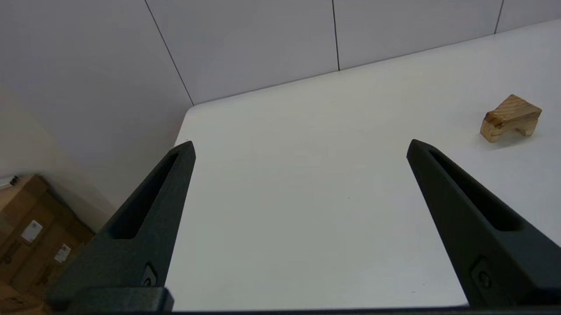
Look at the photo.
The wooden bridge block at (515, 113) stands 5 cm high.
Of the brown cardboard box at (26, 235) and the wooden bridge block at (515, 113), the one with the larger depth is the brown cardboard box.
